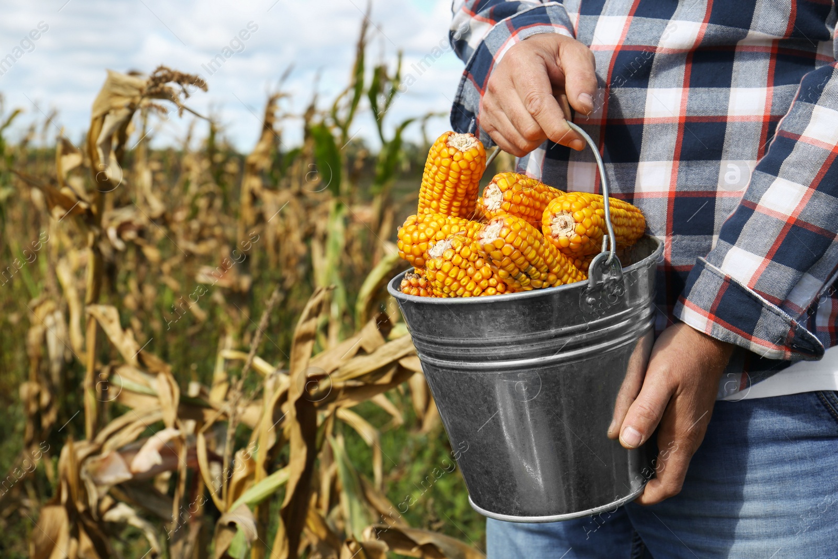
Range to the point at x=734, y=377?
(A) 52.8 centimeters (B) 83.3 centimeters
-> B
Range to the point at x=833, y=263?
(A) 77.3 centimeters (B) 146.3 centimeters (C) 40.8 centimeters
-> A
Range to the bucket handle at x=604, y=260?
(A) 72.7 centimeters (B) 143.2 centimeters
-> A
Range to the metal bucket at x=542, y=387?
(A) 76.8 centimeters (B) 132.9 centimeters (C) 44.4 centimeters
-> A
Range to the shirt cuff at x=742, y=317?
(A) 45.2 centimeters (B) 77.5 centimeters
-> B
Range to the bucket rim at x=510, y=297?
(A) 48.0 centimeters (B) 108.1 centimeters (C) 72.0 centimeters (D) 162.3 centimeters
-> C
